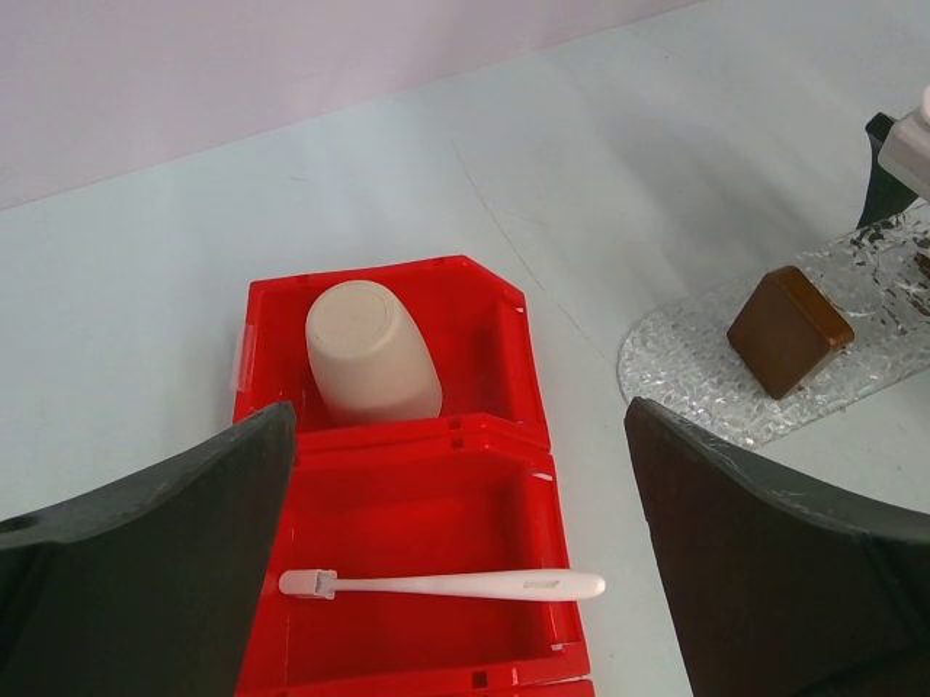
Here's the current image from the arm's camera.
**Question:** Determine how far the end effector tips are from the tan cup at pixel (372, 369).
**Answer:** 18.8cm

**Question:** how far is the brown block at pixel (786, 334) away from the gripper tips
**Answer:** 28.9cm

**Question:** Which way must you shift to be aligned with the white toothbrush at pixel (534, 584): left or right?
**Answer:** right

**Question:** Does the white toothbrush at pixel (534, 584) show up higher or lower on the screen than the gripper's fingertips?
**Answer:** lower

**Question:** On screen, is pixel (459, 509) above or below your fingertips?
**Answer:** below

